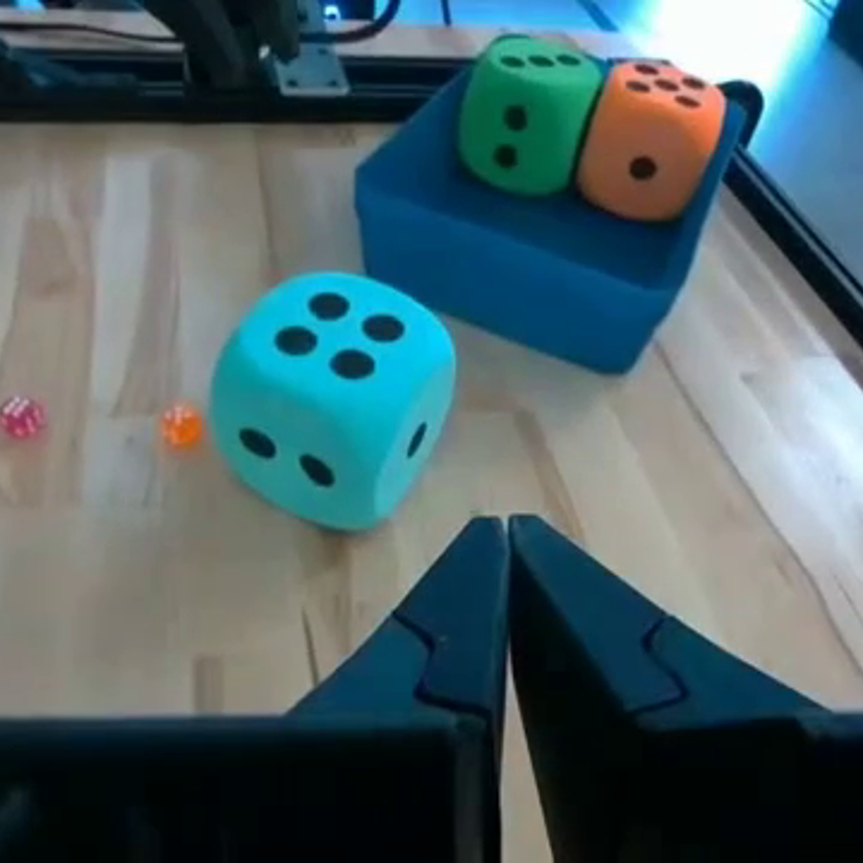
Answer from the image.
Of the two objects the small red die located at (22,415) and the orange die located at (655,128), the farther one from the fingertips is the orange die.
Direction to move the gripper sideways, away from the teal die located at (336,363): right.
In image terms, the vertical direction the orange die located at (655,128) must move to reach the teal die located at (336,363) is down.
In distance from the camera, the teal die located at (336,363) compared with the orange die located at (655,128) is closer.
